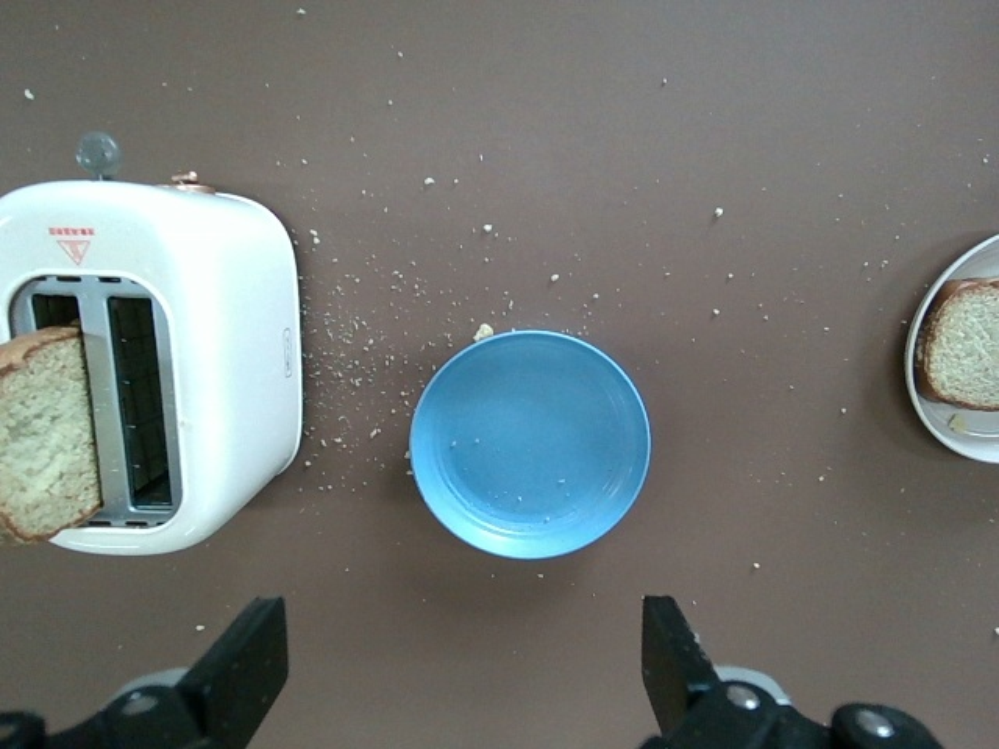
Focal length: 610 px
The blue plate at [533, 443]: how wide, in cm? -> 19.6
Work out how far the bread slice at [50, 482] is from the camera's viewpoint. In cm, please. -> 32.5
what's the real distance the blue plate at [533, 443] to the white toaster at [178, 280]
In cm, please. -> 29.7
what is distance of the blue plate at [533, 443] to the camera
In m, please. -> 0.517
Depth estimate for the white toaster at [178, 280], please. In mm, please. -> 330
